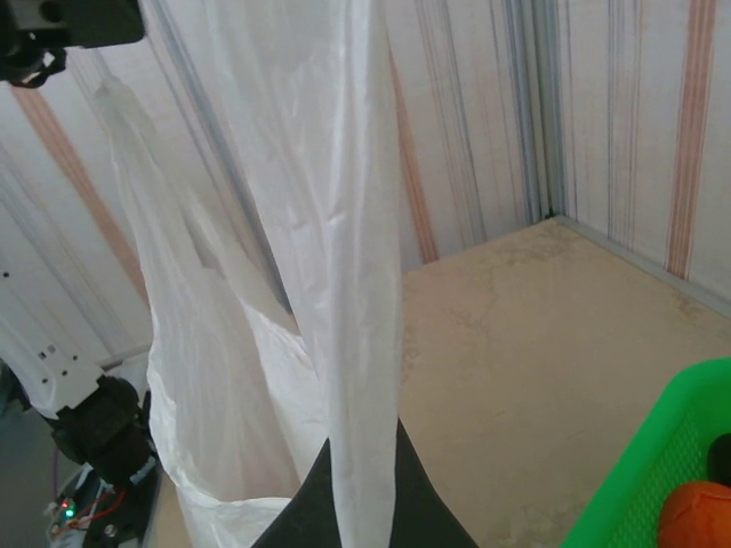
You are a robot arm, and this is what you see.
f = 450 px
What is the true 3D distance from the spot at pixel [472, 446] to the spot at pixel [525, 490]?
That's roughly 2.7 inches.
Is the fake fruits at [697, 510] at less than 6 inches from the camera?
no
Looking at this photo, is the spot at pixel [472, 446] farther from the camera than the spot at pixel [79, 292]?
no
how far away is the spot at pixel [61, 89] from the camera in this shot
That's 25.6 inches.
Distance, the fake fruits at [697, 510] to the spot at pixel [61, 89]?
34.1 inches
